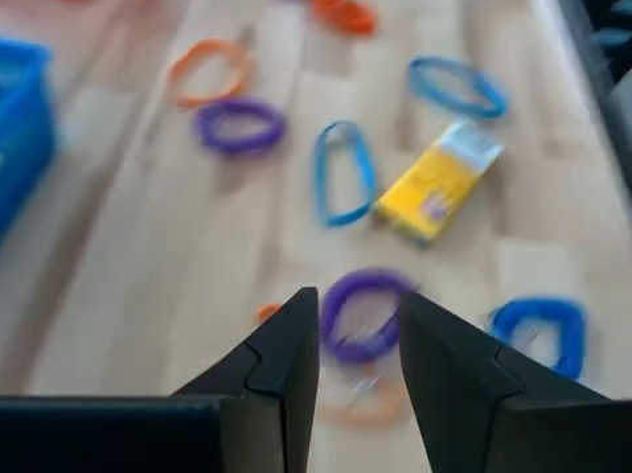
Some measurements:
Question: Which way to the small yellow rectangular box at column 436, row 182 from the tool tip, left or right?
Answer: right

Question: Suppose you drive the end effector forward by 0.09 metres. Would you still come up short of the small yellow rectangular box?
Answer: yes

